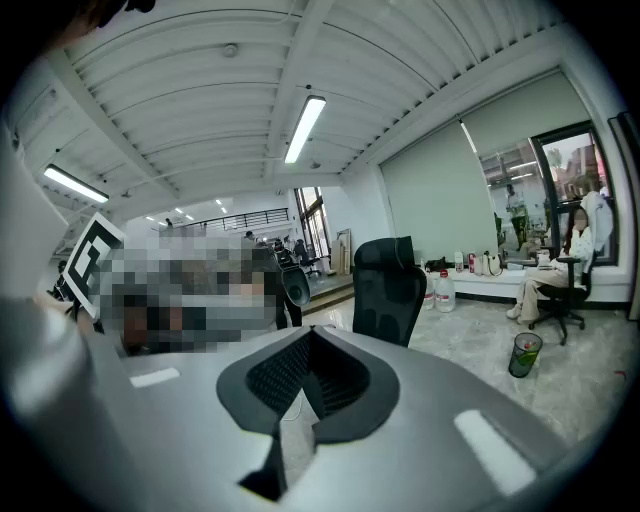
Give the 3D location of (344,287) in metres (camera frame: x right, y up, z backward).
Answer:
(0.596, -0.768, -3.291)

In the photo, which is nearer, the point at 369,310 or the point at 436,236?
the point at 369,310

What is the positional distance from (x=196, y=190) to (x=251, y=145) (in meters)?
1.551

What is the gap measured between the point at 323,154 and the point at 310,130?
1.227m

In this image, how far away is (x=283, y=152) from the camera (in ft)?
6.987

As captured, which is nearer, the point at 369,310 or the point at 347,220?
the point at 369,310

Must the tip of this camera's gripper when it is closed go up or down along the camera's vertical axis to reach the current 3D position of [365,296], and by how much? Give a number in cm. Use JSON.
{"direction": "down", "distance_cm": 22.2}

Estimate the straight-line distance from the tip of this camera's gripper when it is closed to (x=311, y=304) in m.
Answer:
3.001

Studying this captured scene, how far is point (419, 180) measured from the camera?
214.4 centimetres

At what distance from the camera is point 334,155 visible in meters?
2.741

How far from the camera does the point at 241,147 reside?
1.858 meters

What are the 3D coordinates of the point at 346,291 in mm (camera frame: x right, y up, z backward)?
(618, -828, -3164)

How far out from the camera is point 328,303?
9.424 ft

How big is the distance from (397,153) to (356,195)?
4.272 feet

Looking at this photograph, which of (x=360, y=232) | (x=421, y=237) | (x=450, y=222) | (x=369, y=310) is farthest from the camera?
(x=360, y=232)

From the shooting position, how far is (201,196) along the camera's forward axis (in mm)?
2449

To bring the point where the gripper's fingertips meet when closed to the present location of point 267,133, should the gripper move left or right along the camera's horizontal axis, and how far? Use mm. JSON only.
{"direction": "left", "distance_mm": 698}

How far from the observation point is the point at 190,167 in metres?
1.736

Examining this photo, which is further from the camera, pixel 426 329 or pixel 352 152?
pixel 352 152

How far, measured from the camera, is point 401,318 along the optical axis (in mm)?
666

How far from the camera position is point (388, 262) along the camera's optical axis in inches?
27.84

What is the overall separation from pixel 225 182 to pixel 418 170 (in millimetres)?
3597

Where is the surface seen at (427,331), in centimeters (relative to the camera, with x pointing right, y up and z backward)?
(126.2, -90.3, -140.0)

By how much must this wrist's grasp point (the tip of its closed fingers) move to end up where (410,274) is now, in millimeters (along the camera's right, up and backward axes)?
(437, -46, -527)

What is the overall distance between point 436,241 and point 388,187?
141.5 centimetres

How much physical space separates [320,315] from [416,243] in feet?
7.144

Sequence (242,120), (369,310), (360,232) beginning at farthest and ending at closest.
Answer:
1. (360,232)
2. (242,120)
3. (369,310)
